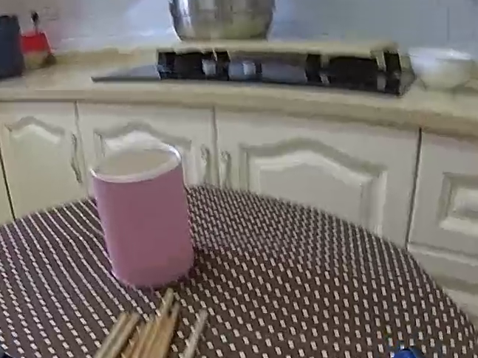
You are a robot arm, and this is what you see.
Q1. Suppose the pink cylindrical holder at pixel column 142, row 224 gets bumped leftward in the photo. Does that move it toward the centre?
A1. no

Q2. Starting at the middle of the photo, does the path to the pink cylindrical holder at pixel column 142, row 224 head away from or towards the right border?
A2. away from

